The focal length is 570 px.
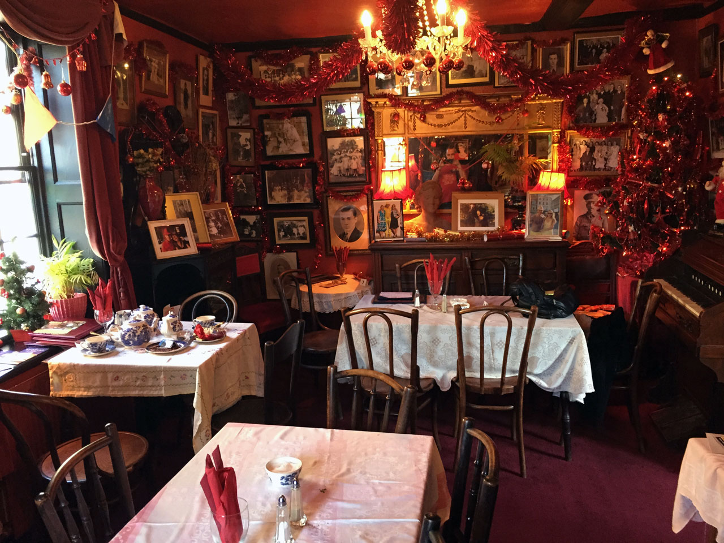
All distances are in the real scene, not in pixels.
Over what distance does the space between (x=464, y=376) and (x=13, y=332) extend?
2.60 meters

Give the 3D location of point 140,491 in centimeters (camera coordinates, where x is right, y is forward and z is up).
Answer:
(-123, 313, -122)

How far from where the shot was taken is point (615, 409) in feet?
13.5

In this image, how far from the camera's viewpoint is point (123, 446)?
2734mm

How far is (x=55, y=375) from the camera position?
2963 millimetres

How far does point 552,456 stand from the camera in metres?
3.47

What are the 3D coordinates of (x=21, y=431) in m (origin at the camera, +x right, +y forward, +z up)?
(-1.74, 2.90, -0.82)

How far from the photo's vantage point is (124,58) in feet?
13.6

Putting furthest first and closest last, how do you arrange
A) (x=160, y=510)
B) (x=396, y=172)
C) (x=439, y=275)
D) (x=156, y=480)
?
(x=396, y=172) > (x=439, y=275) > (x=156, y=480) > (x=160, y=510)

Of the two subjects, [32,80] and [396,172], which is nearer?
[32,80]

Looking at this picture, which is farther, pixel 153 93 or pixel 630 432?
pixel 153 93

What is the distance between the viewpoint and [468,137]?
5.61 meters

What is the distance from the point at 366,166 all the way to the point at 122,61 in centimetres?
256

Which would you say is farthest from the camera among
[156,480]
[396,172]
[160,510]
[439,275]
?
[396,172]

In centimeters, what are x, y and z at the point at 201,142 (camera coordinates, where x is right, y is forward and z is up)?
(-151, 531, 121)

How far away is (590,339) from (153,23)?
164 inches

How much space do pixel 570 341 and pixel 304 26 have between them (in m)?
3.73

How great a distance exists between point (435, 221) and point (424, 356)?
97.1 inches

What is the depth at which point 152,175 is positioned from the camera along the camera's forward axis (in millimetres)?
4168

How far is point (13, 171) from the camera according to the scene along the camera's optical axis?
3.56 metres

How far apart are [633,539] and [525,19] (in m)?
4.36

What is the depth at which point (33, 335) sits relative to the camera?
3.24m

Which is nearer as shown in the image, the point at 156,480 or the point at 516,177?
the point at 156,480
